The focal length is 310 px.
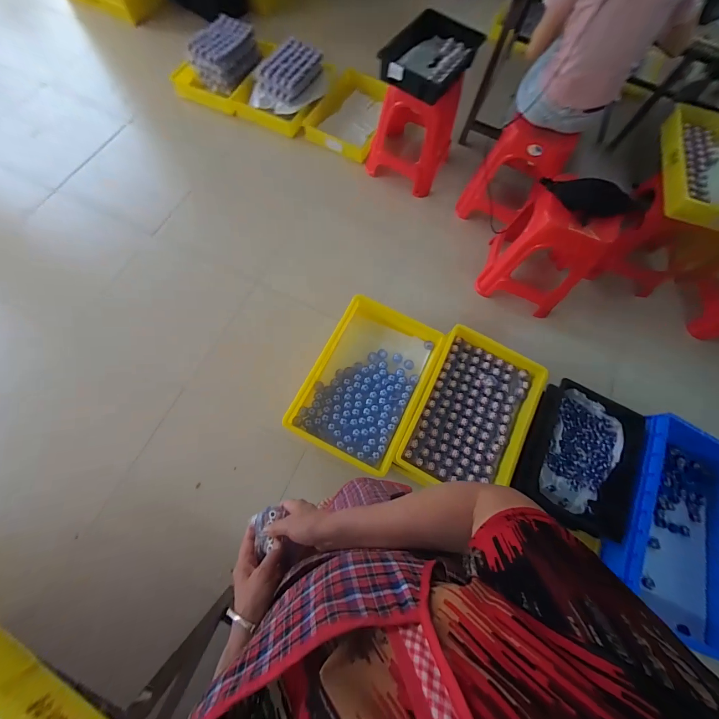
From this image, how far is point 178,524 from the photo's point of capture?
4.573ft

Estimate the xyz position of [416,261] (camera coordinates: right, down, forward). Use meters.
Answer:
(0.349, -0.598, 1.884)

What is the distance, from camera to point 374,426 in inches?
46.45

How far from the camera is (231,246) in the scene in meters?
1.663

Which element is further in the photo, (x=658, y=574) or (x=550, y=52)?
(x=550, y=52)

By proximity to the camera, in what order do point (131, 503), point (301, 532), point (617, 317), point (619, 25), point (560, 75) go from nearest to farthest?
point (301, 532) → point (619, 25) → point (560, 75) → point (131, 503) → point (617, 317)

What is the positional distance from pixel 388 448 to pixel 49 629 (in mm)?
1371

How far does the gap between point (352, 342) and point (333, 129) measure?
1.469m

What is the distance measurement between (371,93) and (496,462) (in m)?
2.347

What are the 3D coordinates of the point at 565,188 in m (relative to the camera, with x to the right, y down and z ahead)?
(0.819, -0.681, 1.230)

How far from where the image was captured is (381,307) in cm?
130.9

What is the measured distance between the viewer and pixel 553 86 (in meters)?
1.149

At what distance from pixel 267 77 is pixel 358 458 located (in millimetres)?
2137

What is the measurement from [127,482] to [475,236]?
2019 mm

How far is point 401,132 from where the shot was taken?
1.832 meters

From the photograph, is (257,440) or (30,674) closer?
(30,674)

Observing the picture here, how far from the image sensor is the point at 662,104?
173.7 centimetres

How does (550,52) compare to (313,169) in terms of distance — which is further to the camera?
(313,169)

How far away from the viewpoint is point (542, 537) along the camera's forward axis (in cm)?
25.3

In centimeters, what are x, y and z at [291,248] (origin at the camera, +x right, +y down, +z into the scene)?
(-40.4, -65.2, 182.8)

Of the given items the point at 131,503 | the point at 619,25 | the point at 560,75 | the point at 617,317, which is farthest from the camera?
the point at 617,317

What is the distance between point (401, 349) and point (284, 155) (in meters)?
1.405

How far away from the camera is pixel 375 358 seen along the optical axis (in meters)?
1.264
